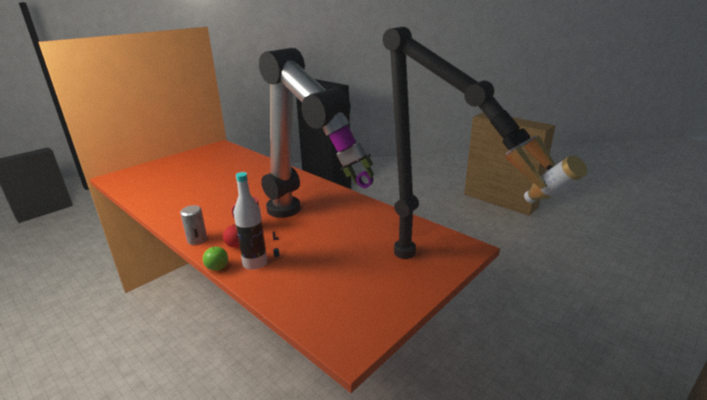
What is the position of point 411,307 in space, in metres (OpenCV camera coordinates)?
(0.154, 0.287, 1.117)

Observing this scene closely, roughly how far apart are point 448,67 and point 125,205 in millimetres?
1359

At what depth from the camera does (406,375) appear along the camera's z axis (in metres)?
1.715

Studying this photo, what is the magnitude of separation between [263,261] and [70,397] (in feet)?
3.570

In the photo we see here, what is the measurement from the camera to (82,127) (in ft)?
6.019

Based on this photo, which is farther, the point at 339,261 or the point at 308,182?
the point at 308,182

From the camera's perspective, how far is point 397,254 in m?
1.315

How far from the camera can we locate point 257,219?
4.002 ft

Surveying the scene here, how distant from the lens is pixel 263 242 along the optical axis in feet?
4.162

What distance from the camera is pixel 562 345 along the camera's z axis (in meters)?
1.839

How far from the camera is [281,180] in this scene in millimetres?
1508

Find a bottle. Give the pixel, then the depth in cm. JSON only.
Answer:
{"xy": [249, 227], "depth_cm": 121.4}

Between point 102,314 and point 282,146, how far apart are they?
1.396 meters

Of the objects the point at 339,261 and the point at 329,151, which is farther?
the point at 329,151

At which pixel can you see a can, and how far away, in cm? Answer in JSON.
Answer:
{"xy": [193, 225], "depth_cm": 136.9}

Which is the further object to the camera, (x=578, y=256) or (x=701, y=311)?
(x=578, y=256)

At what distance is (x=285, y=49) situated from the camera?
1303 millimetres

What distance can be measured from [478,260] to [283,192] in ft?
2.335

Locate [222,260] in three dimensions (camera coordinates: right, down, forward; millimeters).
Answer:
(-392, 180, 1254)
